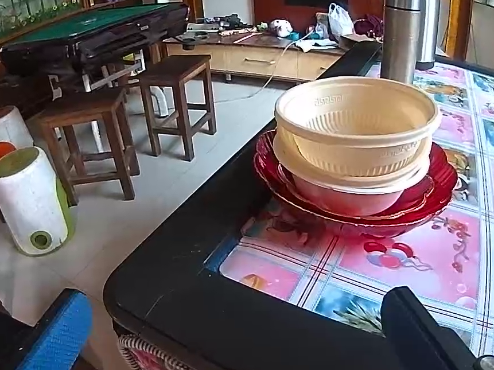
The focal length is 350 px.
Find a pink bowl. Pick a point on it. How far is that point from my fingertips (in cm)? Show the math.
Where the fingertips would meet: pixel (234, 279), depth ≈ 13.1 cm
Pink bowl: pixel (343, 203), depth ≈ 27.2 cm
Forward = object depth - fingertip depth = 27.2 - 13.1 = 14.1 cm
Right of the fingertips ≈ 8.7 cm
Down from the fingertips ≈ -2.2 cm
Distance = √(forward² + right² + down²) = √(14.1² + 8.7² + (-2.2)²) = 16.7 cm
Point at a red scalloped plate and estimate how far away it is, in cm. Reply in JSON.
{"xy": [423, 201], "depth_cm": 27.1}
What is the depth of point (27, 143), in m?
1.860
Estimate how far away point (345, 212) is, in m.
0.276
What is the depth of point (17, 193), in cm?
118.0
